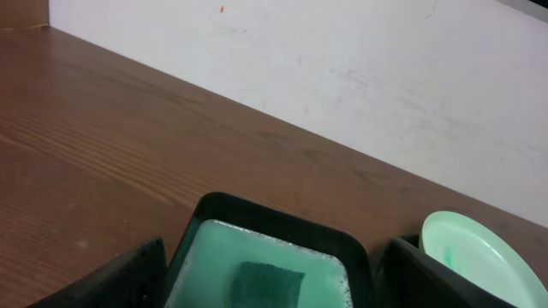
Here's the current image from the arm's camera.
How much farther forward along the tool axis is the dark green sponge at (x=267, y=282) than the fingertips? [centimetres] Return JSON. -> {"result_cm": 11.2}
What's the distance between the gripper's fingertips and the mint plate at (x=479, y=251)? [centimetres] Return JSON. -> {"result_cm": 45.0}
